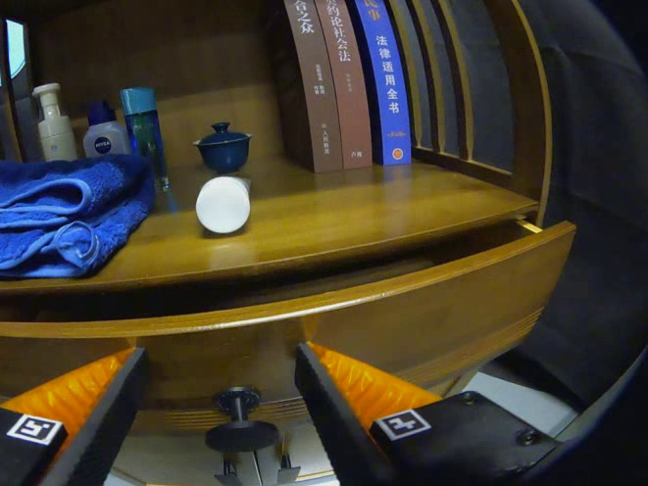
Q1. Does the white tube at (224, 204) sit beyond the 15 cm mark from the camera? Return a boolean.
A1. true

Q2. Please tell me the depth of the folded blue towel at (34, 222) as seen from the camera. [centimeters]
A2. It's 13.7 cm away.

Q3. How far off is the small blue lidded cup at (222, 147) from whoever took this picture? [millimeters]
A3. Its depth is about 344 mm.

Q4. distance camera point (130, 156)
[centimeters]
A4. It's roughly 24.3 cm from the lens.

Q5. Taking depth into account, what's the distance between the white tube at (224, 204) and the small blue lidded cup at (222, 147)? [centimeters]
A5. Close to 18.5 cm.

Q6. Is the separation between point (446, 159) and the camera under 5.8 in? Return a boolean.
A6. false

